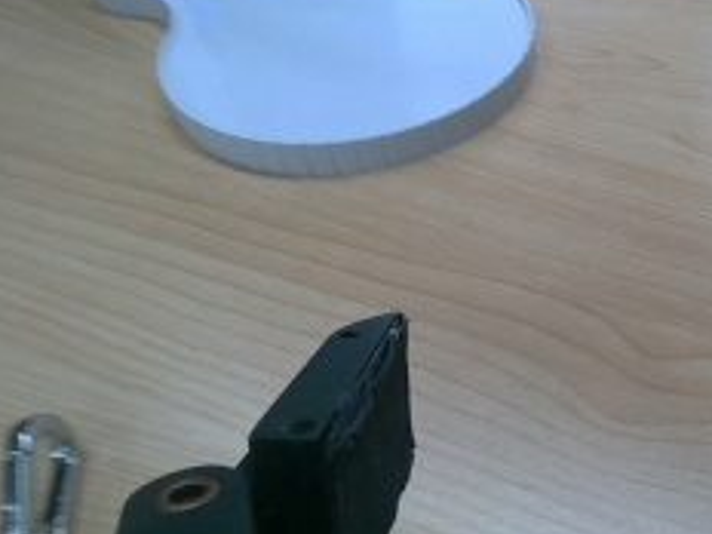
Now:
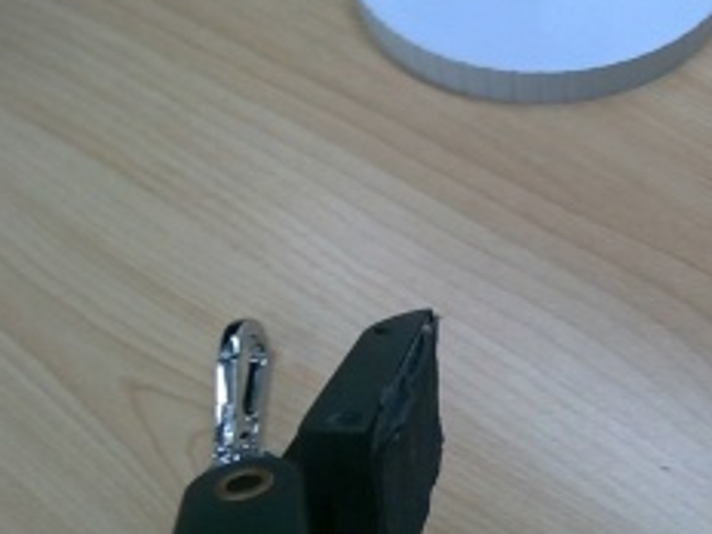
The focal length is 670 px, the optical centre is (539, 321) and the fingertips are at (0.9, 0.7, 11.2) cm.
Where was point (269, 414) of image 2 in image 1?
[80, 519]
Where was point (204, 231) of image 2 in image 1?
[6, 344]
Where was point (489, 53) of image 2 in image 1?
[304, 132]
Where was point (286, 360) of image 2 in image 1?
[101, 458]
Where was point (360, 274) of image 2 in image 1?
[185, 356]
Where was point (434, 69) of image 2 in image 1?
[252, 155]
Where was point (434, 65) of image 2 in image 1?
[252, 152]
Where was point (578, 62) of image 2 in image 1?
[393, 126]
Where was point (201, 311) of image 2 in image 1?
out of view
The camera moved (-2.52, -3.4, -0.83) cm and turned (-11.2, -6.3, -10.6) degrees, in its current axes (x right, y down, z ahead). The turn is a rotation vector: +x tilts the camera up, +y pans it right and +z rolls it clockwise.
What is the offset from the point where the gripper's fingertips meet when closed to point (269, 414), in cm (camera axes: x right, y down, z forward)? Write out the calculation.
Match in image 1: (80, 519)
Lens distortion: small
With the camera's turn undone = (80, 519) rotated by (11.2, 6.3, 10.6) degrees = (176, 303)
Disparity in y = 303 - 414 = -111 px
Pixels from centre = 303 - 321 = -18 px
Depth = (focal length * move down - pixels from centre * move ahead) / disparity = (670 * (-3.4) - (-18) * (-0.83)) / (-111) = (-2278 - 14.94) / (-111) = -2292.94 / (-111) = 20.7 cm
Right of the camera = (x - centre x) * depth / focal length = (269 - 539) * 20.7 / 670 = -8.3 cm
Down from the camera = (y - centre y) * depth / focal length = (414 - 321) * 20.7 / 670 = 2.9 cm
Offset = (right, down, depth) - fingertips = (-8.3, 2.9, 20.7) - (0.9, 0.7, 11.2) = (-9.2, 2.2, 9.5) cm
Between the fingers? no
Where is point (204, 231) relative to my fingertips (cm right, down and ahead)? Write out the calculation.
Match in image 1: (6, 344)
Lens distortion: small
With the camera's turn undone = (6, 344) rotated by (11.2, 6.3, 10.6) degrees = (121, 128)
Disparity in y = 128 - 231 = -103 px
Pixels from centre = 128 - 321 = -193 px
Depth = (focal length * move down - pixels from centre * move ahead) / disparity = (670 * (-3.4) - (-193) * (-0.83)) / (-103) = (-2278 - 160.19) / (-103) = -2438.19 / (-103) = 23.7 cm
Right of the camera = (x - centre x) * depth / focal length = (204 - 539) * 23.7 / 670 = -11.8 cm
Down from the camera = (y - centre y) * depth / focal length = (231 - 321) * 23.7 / 670 = -3.2 cm
Offset = (right, down, depth) - fingertips = (-11.8, -3.2, 23.7) - (0.9, 0.7, 11.2) = (-12.7, -3.9, 12.5) cm
Between the fingers? no
